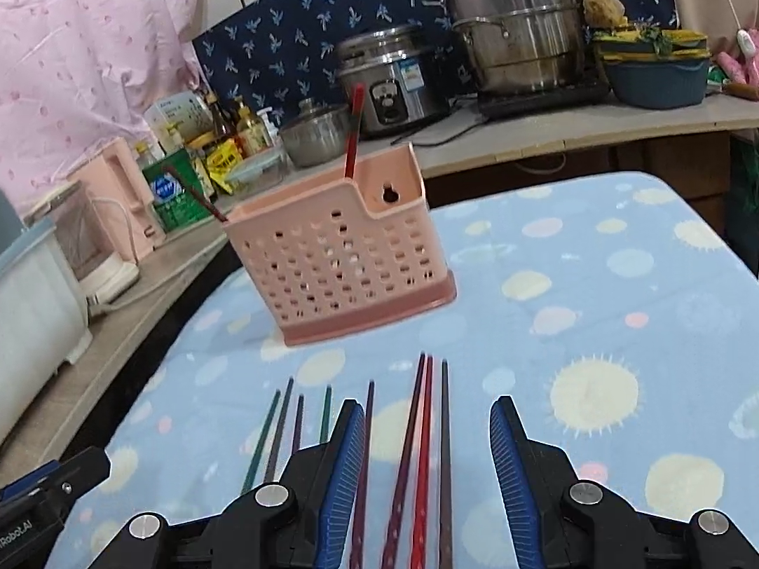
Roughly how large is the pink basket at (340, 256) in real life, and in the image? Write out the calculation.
Physical size ≈ 16.0 cm
Edges: (314, 174), (365, 328)
Size in the image = sqrt((365 - 314)^2 + (328 - 174)^2) = 162 px
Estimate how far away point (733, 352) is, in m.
0.253
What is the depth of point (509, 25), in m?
0.702
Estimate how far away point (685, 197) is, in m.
0.765
